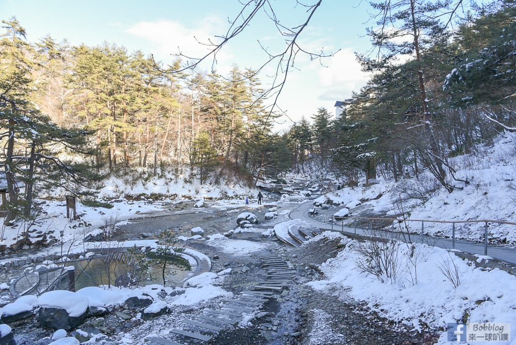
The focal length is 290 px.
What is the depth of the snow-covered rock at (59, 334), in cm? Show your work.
Endpoints: (51, 337), (66, 332)
Real span ≈ 32.9 cm
Span in the image = √((66 − 51)² + (337 − 332)²) = 16 px
Distance from the camera = focal length × real span / span in the image = 290 × 32.9 / 16 = 596.3 cm
